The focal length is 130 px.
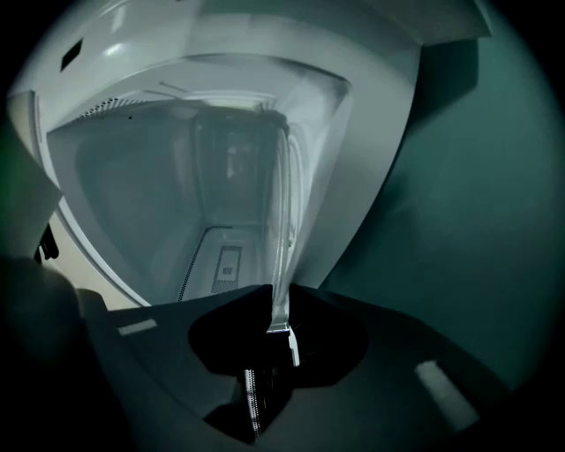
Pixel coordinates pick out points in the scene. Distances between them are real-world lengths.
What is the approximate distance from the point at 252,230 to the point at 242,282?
0.510 ft

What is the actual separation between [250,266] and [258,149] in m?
0.27

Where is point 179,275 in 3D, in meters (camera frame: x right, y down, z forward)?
(-0.212, 0.110, 0.225)

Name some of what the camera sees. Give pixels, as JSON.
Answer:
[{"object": "turntable plate", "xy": [283, 213]}]

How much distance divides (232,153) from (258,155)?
2.13 inches

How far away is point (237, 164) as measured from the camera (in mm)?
270

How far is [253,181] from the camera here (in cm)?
30.1

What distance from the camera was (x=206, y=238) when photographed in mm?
334

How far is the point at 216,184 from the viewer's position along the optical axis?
0.29 meters

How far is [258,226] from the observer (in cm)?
39.3

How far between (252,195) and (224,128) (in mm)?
164

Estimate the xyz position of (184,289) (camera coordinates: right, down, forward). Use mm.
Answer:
(-204, 139, 224)

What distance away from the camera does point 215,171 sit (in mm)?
273

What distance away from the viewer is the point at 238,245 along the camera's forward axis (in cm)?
36.2

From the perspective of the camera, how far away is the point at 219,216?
358mm
